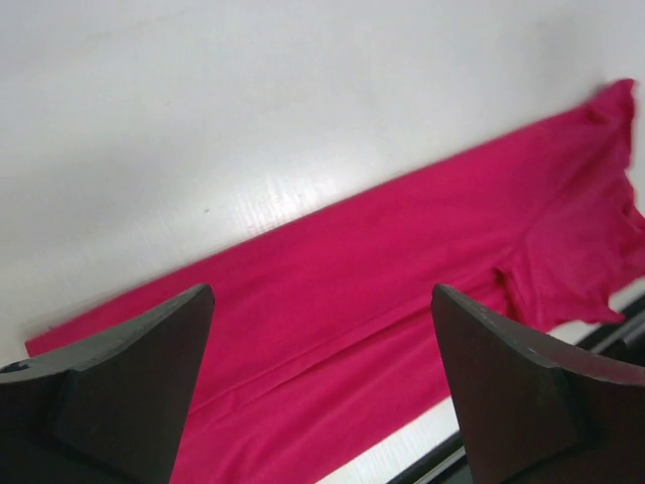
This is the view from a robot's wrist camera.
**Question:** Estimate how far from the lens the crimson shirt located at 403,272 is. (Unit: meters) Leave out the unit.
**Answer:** 0.354

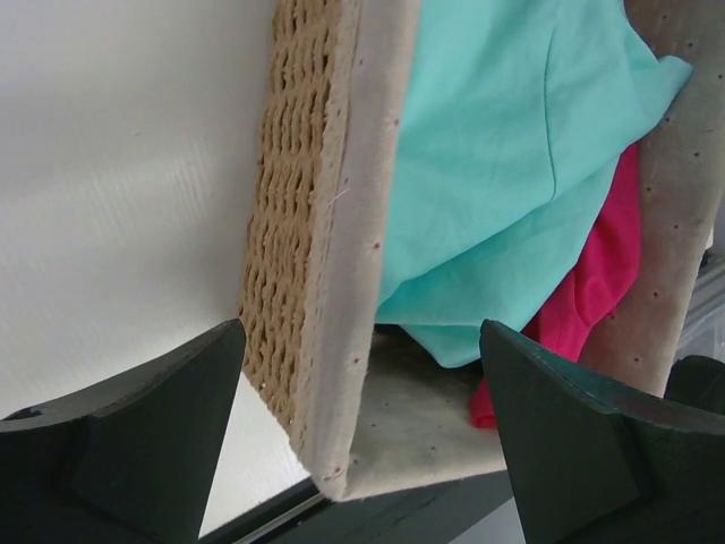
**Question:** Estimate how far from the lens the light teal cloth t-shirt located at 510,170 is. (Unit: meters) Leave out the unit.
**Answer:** 0.246

